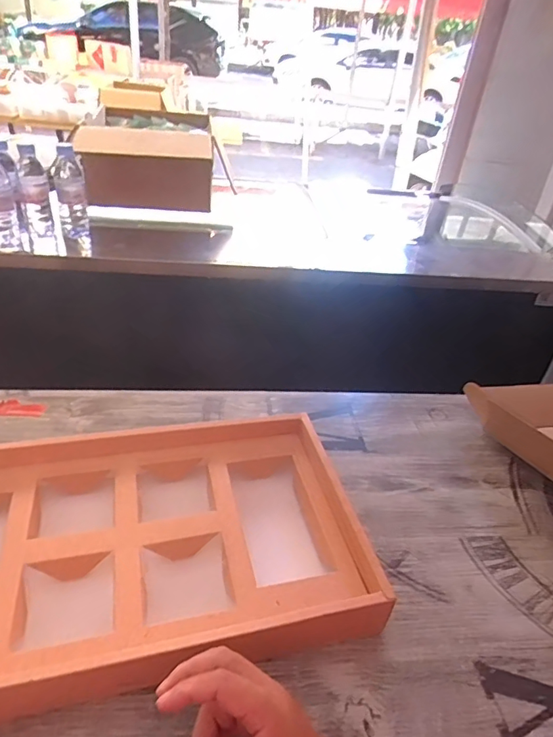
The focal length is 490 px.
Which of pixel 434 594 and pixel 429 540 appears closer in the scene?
pixel 434 594

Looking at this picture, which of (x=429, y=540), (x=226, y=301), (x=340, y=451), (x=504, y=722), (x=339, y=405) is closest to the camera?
(x=504, y=722)

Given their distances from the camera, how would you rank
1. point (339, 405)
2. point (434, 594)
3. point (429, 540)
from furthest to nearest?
point (339, 405) → point (429, 540) → point (434, 594)

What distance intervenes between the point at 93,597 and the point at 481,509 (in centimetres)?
47.9

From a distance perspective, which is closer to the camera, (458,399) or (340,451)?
(340,451)

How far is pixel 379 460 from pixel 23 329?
174.8cm

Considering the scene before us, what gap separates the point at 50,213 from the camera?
1.04m

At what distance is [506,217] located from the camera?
1554 millimetres

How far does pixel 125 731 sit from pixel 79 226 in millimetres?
962

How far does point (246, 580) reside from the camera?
0.49 meters

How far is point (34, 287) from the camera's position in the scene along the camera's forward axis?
1.92 metres

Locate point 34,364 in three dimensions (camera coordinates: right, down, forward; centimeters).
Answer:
(-99.4, -1.8, 201.7)

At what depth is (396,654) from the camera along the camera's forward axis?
0.48m

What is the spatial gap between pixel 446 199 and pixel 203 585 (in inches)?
75.08

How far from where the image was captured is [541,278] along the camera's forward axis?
112.9 centimetres

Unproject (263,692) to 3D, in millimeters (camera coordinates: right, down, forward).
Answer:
(-10, 229, 347)

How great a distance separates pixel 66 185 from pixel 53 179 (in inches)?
1.07

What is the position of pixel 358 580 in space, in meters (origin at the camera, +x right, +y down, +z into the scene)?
(0.083, 0.214, 0.495)

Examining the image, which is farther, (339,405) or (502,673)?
(339,405)

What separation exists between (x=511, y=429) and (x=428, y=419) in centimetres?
15.2

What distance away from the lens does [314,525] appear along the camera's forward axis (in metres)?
0.56

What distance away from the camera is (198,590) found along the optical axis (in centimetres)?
52.2

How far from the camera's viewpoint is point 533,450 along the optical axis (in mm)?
620
